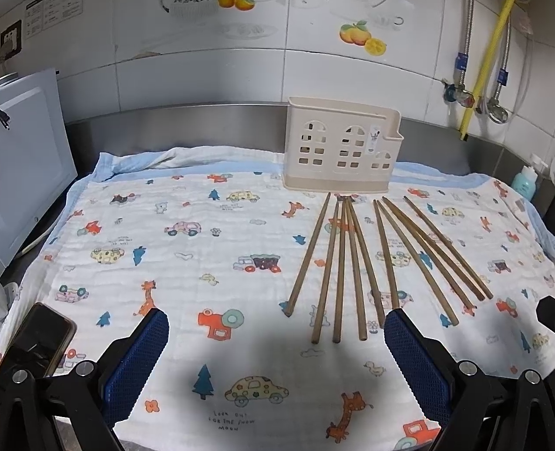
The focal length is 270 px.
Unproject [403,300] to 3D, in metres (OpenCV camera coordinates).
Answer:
(0.144, 0.084, 0.273)

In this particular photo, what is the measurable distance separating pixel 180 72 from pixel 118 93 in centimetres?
14.0

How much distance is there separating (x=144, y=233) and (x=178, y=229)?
0.05 m

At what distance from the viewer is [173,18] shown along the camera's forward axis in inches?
13.93

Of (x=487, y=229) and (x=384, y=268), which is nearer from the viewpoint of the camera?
(x=384, y=268)

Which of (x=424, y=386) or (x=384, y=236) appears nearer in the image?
(x=424, y=386)

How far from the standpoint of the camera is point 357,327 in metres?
0.25

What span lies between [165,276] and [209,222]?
0.345ft

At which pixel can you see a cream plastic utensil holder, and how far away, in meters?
(341, 149), 0.397 meters

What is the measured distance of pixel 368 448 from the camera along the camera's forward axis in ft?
0.49

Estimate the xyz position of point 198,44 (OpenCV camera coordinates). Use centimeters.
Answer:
(-14.4, -33.3, 39.5)

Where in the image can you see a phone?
[40,343]

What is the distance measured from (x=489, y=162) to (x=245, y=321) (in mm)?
761

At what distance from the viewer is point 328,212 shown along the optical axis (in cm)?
39.8

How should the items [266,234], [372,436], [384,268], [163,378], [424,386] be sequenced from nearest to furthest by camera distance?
[424,386] < [372,436] < [163,378] < [384,268] < [266,234]

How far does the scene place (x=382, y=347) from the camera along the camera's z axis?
8.94 inches

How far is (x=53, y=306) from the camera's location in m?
0.22

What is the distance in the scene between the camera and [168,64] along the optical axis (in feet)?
1.34

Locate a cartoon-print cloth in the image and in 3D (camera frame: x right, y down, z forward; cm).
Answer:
(186, 258), at (-10.8, 3.9, 30.3)

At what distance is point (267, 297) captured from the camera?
0.27 metres
